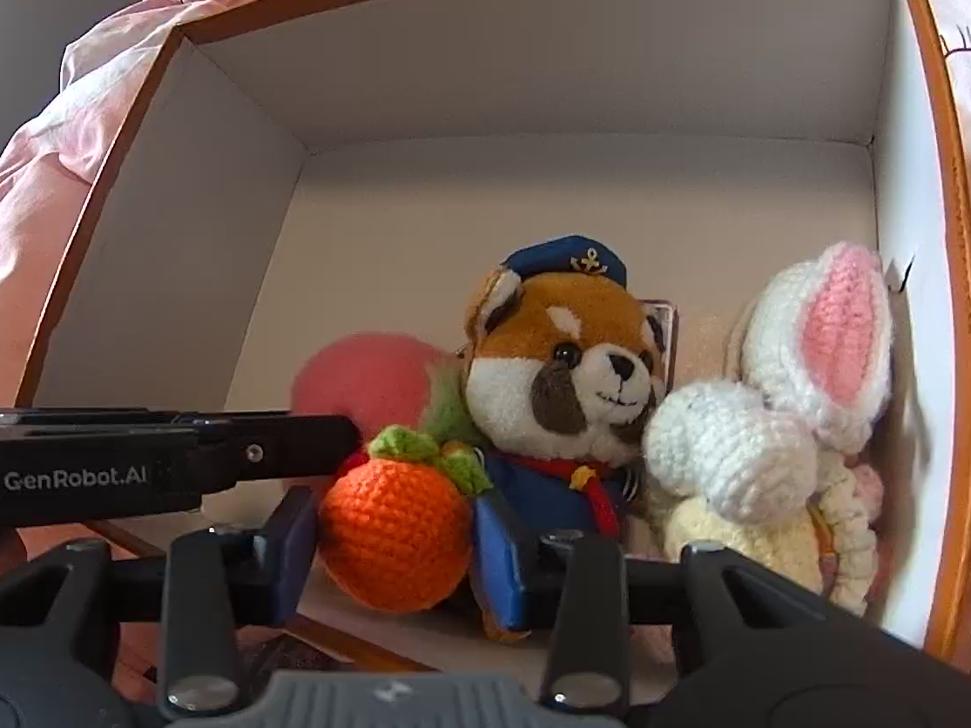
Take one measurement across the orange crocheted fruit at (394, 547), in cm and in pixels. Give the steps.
Actual size ≈ 3.2 cm
Edges: (393, 611), (396, 461)
Size in pixels = √((396 − 393)² + (611 − 461)²) = 150 px
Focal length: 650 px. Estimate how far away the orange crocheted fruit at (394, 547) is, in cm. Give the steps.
Distance from the camera = focal length × actual size ÷ size in pixels = 650 × 3.2 ÷ 150 = 13.9 cm
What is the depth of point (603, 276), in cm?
20.7
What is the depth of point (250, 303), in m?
0.337
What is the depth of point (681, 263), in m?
0.237
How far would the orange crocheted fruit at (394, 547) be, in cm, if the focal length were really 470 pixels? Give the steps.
Distance from the camera = focal length × actual size ÷ size in pixels = 470 × 3.2 ÷ 150 = 10.0 cm
